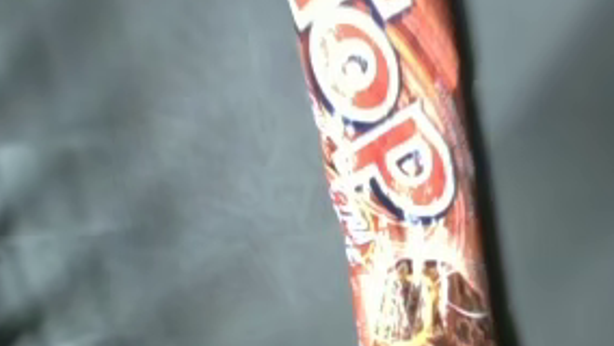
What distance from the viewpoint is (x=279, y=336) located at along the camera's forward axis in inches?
9.50

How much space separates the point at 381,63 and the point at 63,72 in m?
0.108

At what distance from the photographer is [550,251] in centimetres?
21.6

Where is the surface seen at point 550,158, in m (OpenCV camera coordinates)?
(0.076, -0.004, 0.212)

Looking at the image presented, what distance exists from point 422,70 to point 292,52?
0.044 metres

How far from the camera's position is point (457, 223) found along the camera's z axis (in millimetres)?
208

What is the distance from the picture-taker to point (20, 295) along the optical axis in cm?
25.9

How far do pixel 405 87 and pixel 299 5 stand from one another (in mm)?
38

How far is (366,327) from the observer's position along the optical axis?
0.215 metres

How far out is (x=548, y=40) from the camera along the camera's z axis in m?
0.206

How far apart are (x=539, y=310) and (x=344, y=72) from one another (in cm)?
9.9

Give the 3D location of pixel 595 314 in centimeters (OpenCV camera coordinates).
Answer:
(9.3, 4.6, 21.5)

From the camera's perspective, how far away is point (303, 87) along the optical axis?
0.225 m

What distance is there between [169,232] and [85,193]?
31 mm

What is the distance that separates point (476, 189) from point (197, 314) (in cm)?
10.5

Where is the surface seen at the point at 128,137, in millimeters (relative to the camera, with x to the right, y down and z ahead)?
(-58, -11, 241)

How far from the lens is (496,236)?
0.720ft

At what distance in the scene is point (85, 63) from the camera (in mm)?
240
